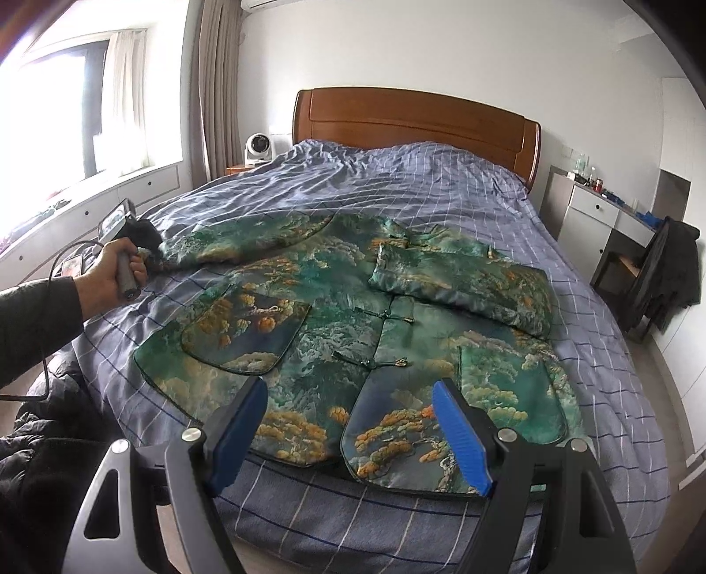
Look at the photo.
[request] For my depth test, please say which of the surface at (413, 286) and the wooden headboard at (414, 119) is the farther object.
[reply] The wooden headboard at (414, 119).
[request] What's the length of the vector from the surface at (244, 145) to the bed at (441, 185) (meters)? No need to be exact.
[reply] 1.91 m.
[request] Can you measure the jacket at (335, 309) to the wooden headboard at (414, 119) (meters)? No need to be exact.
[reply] 1.72 m.
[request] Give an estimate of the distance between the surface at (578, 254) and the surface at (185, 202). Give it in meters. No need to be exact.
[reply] 2.09 m.
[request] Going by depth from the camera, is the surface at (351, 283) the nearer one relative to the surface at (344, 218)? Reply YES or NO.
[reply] YES.
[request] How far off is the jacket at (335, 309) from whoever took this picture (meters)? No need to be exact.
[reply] 0.36 m.
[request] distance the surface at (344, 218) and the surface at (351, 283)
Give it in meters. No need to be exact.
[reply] 0.24 m.
